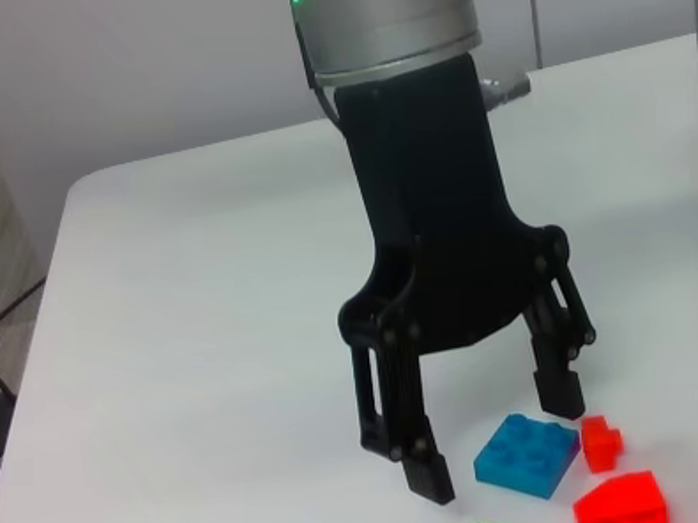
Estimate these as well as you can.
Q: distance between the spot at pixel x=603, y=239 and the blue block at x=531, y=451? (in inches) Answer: I'd say 6.7 inches.
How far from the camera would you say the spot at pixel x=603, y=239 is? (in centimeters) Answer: The camera is 54.5 centimeters from the spot at pixel x=603, y=239.
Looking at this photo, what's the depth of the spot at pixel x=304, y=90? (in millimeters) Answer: 776 millimeters.
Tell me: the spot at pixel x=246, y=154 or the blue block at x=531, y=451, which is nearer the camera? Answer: The blue block at x=531, y=451 is the nearer one.
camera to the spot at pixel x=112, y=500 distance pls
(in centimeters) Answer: Maybe 45.6 centimeters.
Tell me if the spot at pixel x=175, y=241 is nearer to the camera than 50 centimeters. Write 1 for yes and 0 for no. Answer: 0
